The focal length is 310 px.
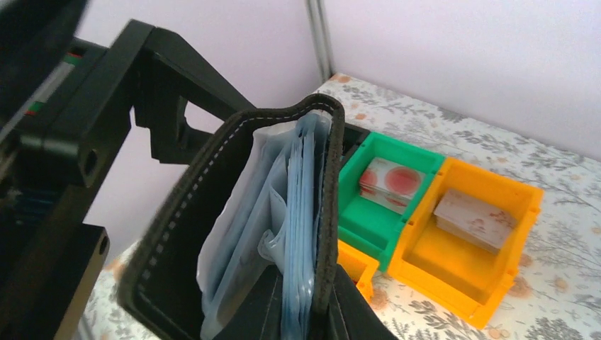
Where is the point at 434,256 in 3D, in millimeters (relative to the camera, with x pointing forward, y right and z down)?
(424, 185, 117)

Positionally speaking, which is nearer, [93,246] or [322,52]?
[93,246]

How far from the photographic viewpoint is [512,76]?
47.2cm

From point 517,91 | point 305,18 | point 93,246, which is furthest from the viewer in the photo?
point 305,18

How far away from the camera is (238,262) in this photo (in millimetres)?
85

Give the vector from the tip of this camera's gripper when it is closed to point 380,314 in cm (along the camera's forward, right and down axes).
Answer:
(30.1, 10.2, 15.1)

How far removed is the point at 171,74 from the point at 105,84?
29mm

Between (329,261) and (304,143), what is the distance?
3.7 cm

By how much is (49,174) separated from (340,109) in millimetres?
89

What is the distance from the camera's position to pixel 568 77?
0.420 meters

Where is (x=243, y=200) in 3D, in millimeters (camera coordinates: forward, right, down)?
(92, -18, 9)

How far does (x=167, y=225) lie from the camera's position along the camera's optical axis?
0.077m

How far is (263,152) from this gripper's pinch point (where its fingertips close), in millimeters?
43

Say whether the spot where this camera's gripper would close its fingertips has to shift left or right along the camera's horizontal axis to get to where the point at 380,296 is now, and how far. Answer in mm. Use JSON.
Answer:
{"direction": "right", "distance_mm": 105}

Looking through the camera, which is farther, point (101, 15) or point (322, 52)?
point (322, 52)

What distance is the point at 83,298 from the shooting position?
0.353ft

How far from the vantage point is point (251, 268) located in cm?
8.9

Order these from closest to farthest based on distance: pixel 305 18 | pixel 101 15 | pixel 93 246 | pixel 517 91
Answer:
pixel 93 246, pixel 101 15, pixel 517 91, pixel 305 18

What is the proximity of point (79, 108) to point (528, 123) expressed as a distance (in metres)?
0.613

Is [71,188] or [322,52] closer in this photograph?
[71,188]

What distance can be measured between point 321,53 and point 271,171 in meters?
0.697

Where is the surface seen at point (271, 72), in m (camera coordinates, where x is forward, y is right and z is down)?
(0.660, -0.067, -0.218)

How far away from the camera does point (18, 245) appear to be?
0.086 meters

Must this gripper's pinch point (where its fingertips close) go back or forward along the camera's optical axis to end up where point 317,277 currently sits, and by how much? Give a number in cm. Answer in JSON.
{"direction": "back", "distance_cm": 2.9}

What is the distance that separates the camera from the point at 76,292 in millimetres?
101

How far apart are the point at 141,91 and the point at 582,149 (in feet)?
2.008

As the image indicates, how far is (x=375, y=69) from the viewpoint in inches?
26.24
